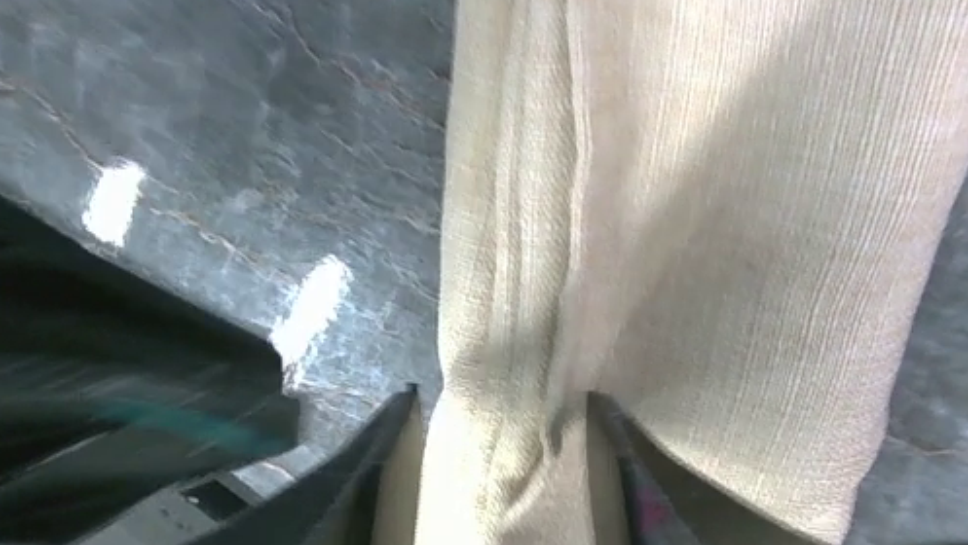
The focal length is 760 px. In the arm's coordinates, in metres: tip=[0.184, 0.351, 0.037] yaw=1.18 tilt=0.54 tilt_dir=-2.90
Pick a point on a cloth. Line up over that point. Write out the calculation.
Cloth: pixel (735, 43)
Going straight down, the gripper lands at: (512, 395)
Gap right in the image ≈ 0.035 m
Gap up in the image ≈ 0.068 m
Image right, in the arm's axes = (cos(yaw), sin(yaw)) = (cos(1.18), sin(1.18)) = (0.381, 0.925)
Image up, in the arm's axes = (-sin(yaw), cos(yaw)) = (-0.925, 0.381)
Move = gap right · image right + gap up · image up = 0.035 · (0.381, 0.925) + 0.068 · (-0.925, 0.381) = (-0.050, 0.058) m
Goal = tip + move = (0.184, 0.351) + (-0.050, 0.058) = (0.134, 0.409) m
Distance to move = √((-0.050)² + 0.058²) = 0.077 m
Lined up before the move (within 0.02 m)? 0.077 ≥ 0.02, so no
